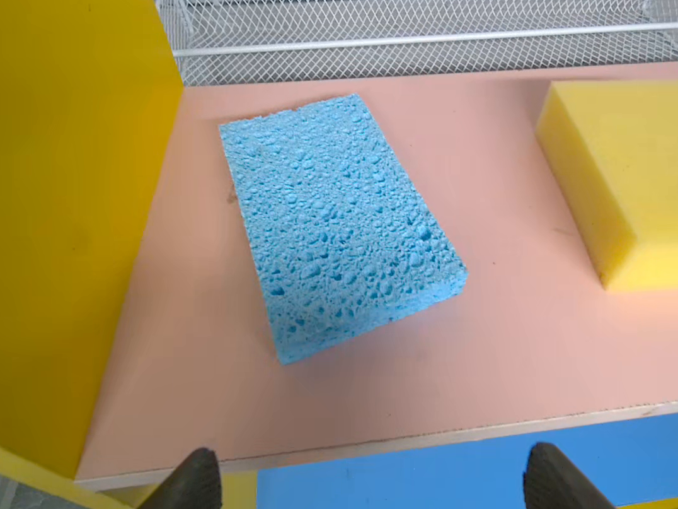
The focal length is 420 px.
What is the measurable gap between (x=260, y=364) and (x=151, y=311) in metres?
0.049

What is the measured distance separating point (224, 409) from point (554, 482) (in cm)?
10.4

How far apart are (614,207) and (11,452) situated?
0.660 ft

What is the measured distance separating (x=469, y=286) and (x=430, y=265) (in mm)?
22

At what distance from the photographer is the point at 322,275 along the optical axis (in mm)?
160

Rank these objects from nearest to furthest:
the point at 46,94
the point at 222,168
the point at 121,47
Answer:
the point at 46,94 < the point at 121,47 < the point at 222,168

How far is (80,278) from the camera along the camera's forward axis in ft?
0.483

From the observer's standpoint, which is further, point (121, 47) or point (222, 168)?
point (222, 168)

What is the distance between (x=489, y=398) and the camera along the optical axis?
5.66 inches

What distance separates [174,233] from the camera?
19.2 centimetres

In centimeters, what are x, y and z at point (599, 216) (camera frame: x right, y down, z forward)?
(10.7, -1.5, 16.3)

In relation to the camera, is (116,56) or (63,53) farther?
(116,56)

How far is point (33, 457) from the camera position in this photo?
0.399 feet

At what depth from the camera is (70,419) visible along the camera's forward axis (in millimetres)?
137

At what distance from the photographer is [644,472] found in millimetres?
360

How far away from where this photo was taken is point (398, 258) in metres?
0.161

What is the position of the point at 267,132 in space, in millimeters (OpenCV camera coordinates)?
(-35, -58, 213)

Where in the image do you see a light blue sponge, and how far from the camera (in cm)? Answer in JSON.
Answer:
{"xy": [333, 220], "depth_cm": 17.5}
